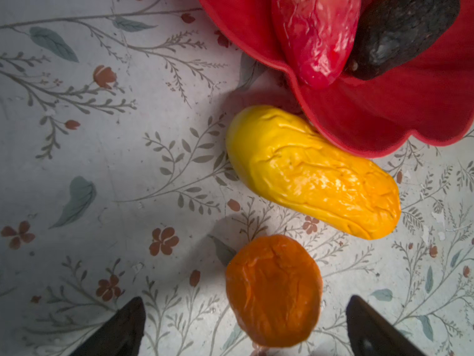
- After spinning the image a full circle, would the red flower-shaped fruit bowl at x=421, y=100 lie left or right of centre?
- right
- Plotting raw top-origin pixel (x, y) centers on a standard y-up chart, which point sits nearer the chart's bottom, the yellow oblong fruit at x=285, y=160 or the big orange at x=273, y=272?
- the yellow oblong fruit
